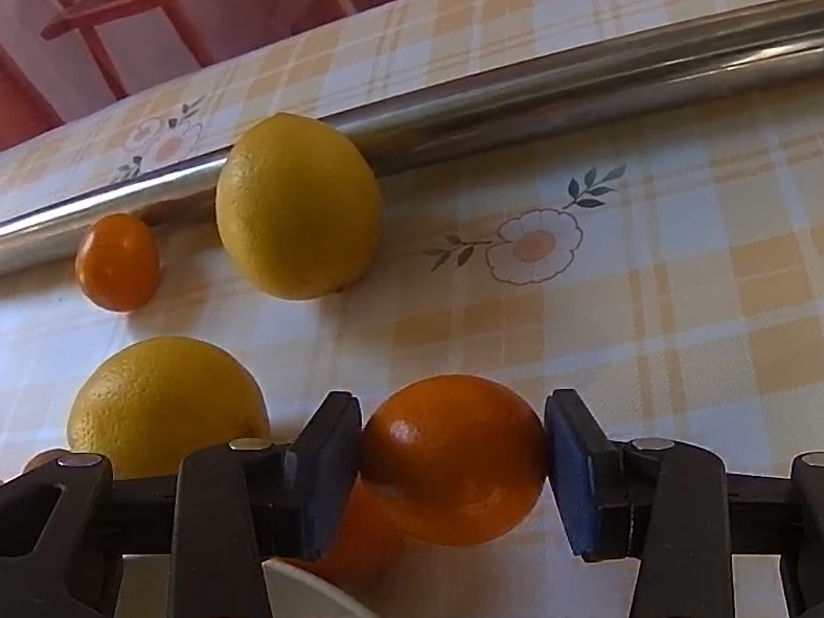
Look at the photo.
Quick check: width of the yellow-green fruit located at (299, 206)?
A) 0.053 meters
B) 0.087 meters
A
Between the yellow-green fruit located at (299, 206) and the orange located at (450, 452), which is nearer the lens?
A) the orange
B) the yellow-green fruit
A
Let me check the distance from the orange located at (450, 452) to the yellow-green fruit located at (299, 206).
A) 1.086 meters
B) 0.128 meters
C) 0.261 meters
D) 0.532 meters
B
